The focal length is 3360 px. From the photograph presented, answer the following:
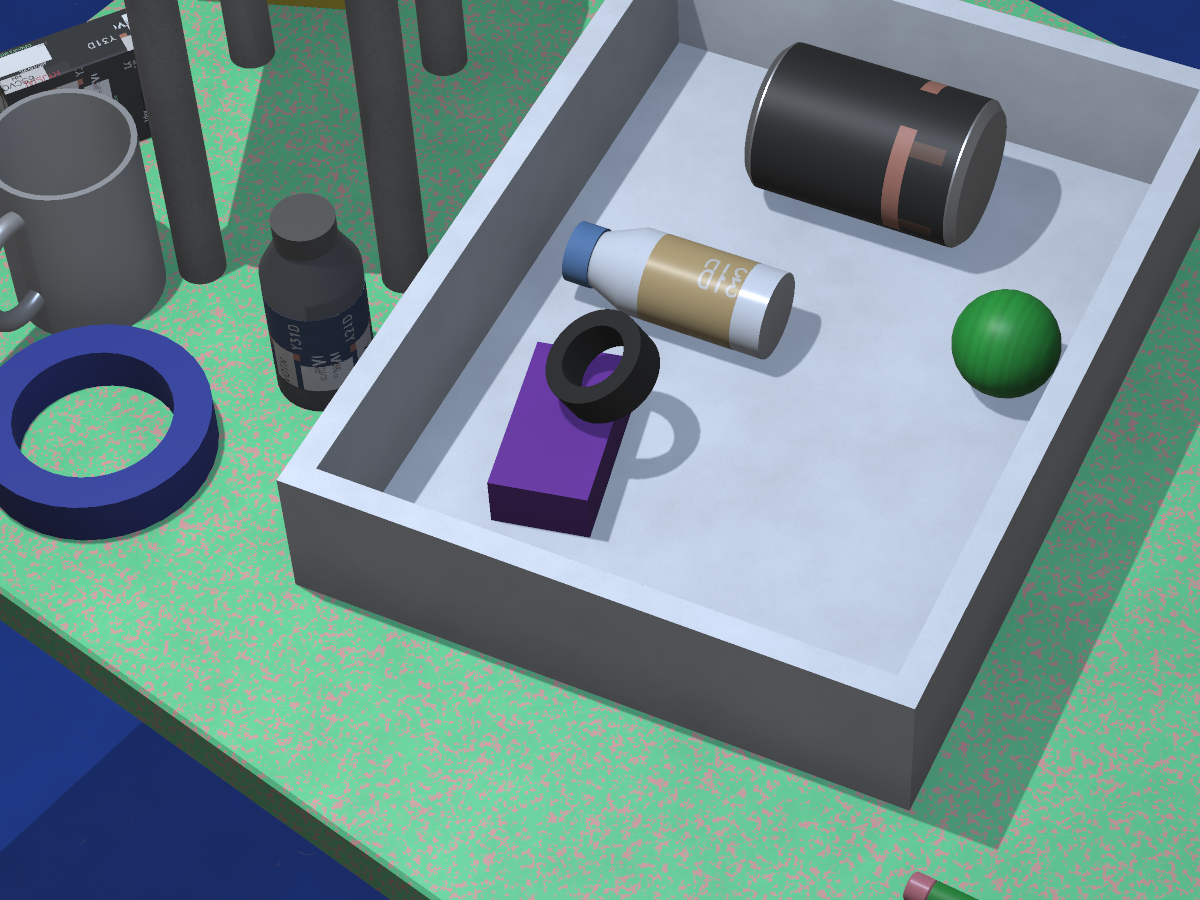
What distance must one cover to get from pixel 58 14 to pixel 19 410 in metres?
1.362

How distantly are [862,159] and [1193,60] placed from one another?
1.257 metres

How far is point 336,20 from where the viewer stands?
176.3cm

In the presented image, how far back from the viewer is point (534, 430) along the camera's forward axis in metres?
1.539

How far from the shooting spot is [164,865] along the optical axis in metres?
2.325

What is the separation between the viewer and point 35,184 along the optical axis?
1.633m

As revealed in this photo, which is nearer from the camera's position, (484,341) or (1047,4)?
(484,341)

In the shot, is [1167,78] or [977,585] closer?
[977,585]

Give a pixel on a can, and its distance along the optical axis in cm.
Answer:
(875, 144), 159.5 cm

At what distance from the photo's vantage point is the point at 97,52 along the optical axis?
1.663 metres

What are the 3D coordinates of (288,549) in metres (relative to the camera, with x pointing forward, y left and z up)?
(1.540, 0.143, -0.046)

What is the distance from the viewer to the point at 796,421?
157.2 cm

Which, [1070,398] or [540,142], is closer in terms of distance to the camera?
[1070,398]

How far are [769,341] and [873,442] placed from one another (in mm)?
72

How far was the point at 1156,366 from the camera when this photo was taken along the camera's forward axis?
62.52 inches

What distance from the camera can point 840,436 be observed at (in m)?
1.565

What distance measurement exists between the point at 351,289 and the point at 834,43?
0.303 meters

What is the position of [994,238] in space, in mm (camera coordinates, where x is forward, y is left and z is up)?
(1641, -192, 103)
